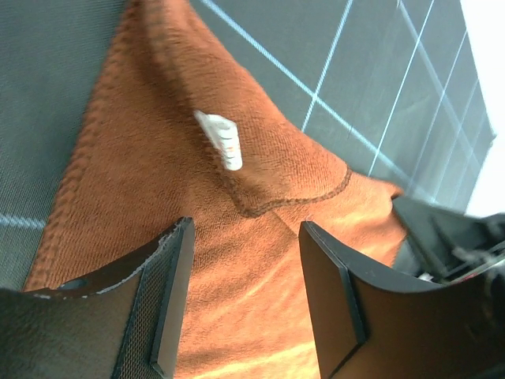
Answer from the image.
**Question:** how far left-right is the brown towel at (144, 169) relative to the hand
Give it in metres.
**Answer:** 0.042 left

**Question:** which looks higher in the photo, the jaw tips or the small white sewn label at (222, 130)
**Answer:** the small white sewn label at (222, 130)

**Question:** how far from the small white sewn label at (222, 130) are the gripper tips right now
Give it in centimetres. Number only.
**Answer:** 5.3

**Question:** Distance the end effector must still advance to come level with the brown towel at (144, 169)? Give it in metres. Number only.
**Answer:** 0.009

